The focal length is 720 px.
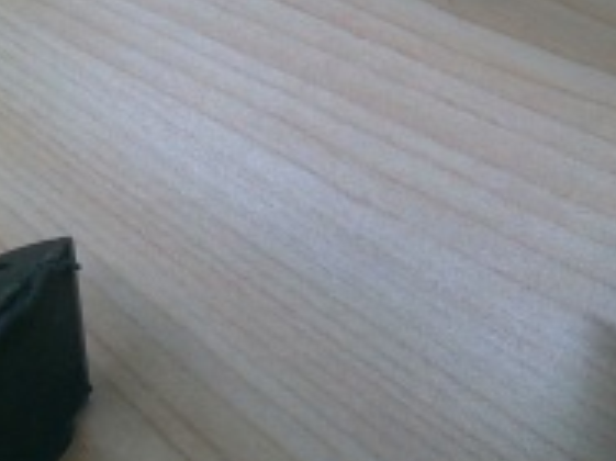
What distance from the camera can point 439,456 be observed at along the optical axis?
96 millimetres

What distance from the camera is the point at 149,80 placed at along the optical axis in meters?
0.126

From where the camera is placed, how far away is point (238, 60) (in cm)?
12.9

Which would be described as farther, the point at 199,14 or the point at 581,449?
the point at 199,14

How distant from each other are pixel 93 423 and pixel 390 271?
0.156 ft

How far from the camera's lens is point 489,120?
0.401 feet

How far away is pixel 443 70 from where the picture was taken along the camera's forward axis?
0.418ft

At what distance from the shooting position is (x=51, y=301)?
0.077 m

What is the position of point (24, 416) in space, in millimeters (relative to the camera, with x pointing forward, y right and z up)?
(71, -28, -18)

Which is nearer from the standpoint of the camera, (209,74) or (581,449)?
(581,449)

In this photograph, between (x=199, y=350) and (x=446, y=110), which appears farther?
(x=446, y=110)

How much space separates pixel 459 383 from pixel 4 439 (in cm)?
6.0

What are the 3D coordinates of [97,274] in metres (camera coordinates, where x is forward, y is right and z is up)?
(0.109, -0.032, -0.007)

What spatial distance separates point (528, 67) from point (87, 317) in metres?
0.086

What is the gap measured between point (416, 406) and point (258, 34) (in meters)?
0.072

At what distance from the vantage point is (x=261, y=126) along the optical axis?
0.122 m

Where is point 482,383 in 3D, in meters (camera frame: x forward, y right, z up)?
(0.101, 0.025, -0.022)

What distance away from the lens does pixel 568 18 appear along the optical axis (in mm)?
133

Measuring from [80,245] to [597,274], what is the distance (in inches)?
3.13

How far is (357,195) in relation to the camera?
11.5 centimetres

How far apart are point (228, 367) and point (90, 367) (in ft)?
0.065
